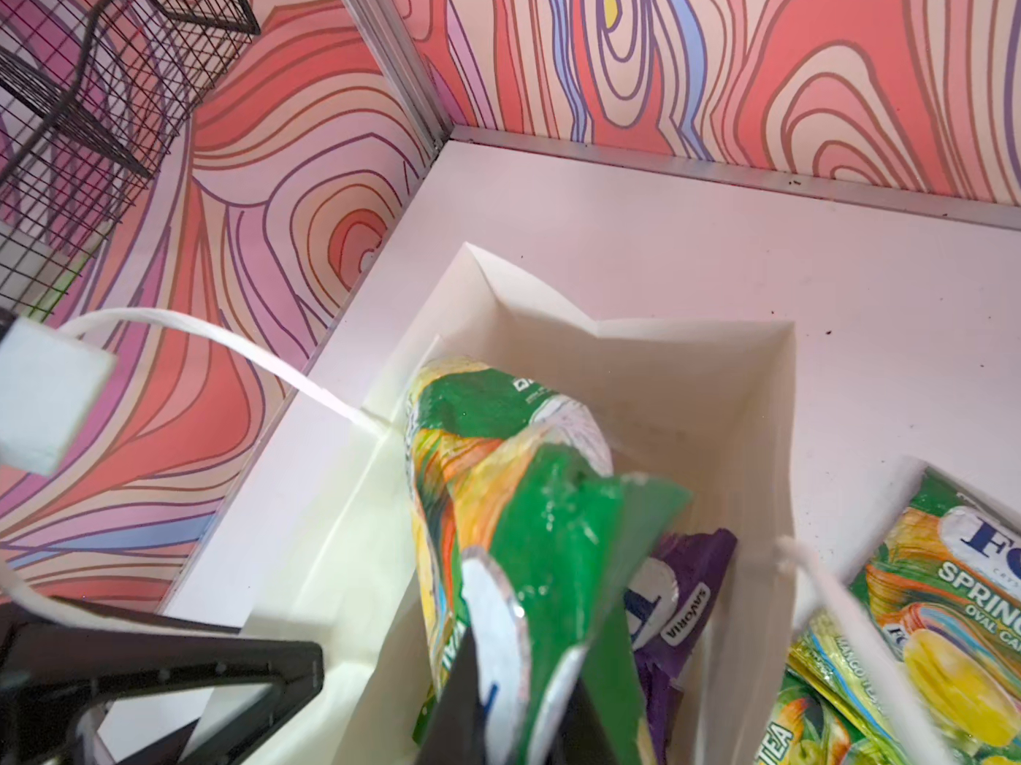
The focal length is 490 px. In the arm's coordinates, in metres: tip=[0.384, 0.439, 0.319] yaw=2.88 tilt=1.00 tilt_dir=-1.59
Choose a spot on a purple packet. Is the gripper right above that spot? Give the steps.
Purple packet: at (683, 601)
Where the gripper would land: (646, 644)
Offset right in the image: about 0.033 m
Offset up in the image: about 0.012 m
Image right, in the arm's axes = (cos(yaw), sin(yaw)) = (cos(2.88), sin(2.88)) = (-0.966, 0.259)
Image up, in the arm's axes = (-sin(yaw), cos(yaw)) = (-0.259, -0.966)
Move = offset right * image right + offset up * image up = 0.033 * (-0.966, 0.259) + 0.012 * (-0.259, -0.966) = (-0.035, -0.003) m
New position = tip + move = (0.384, 0.439) + (-0.035, -0.003) = (0.349, 0.436) m
Length of the move = sqrt((-0.035)^2 + (-0.003)^2) = 0.035 m
Lined up (within 0.02 m)? 0.035 >= 0.02, so no
